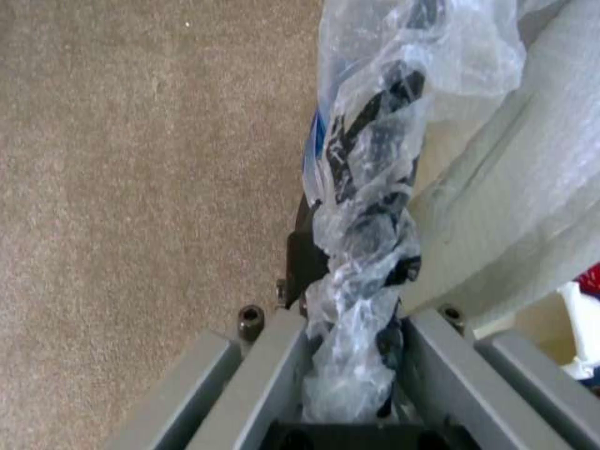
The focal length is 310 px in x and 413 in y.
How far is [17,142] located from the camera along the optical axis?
318 mm

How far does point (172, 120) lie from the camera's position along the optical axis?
332 millimetres

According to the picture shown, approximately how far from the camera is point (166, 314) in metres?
0.311

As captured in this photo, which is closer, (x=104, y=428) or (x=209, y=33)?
(x=104, y=428)

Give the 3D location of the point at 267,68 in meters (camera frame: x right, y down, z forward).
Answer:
(-0.035, -0.138, 0.349)

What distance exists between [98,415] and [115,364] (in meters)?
0.040

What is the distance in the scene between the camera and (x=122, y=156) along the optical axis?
32.4cm

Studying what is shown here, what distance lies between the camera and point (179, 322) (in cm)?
31.2

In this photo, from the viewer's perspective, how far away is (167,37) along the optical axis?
0.342 metres

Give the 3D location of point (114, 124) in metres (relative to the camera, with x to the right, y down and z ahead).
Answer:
(-0.200, -0.084, 0.327)

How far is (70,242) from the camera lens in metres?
0.312

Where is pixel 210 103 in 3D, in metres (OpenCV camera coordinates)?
(-0.097, -0.104, 0.338)

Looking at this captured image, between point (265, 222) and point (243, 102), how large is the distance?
0.348 ft

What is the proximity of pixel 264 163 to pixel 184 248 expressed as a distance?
10.9cm

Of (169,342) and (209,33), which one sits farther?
(209,33)

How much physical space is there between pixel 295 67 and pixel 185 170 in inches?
6.06

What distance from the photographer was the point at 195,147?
1.087ft

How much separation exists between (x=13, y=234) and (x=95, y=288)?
0.311 feet

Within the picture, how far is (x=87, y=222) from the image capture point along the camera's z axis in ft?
1.034

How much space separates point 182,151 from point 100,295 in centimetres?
13.9
